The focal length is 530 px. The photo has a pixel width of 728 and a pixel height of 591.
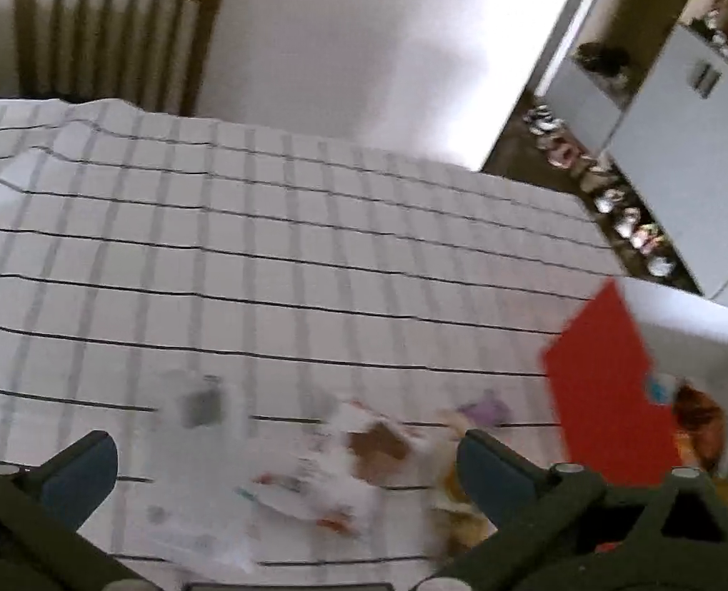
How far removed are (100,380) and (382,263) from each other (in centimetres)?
25.1

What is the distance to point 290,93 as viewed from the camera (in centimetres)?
115.5

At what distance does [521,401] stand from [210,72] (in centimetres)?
97.8

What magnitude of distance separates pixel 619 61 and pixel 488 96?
1.75 m

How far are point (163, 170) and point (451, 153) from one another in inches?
41.93

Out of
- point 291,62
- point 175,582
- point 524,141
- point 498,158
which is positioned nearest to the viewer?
point 175,582

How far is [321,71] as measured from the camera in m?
1.12

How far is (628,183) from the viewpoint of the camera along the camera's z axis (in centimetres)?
228.3

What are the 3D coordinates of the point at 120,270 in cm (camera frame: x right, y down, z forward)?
(-17.4, -1.9, 35.7)

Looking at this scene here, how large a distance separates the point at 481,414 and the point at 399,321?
0.318ft

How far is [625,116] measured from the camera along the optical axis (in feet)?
7.35

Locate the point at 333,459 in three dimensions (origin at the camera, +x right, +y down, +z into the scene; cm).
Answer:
(-1.6, 9.3, 29.6)

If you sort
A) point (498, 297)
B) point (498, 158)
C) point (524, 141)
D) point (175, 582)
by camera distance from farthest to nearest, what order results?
point (524, 141), point (498, 158), point (498, 297), point (175, 582)

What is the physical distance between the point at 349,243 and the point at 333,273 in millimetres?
43

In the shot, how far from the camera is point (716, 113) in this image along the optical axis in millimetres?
1746

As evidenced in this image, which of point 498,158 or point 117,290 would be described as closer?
point 117,290

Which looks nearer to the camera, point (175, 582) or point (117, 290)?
point (175, 582)

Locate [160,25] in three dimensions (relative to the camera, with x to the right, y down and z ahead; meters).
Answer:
(-0.375, -0.528, 0.886)

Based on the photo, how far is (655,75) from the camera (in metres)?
2.04

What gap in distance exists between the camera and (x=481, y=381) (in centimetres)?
41.0

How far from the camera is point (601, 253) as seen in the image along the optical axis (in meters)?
0.61

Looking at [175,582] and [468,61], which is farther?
[468,61]

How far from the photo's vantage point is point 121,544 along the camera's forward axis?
0.24 meters
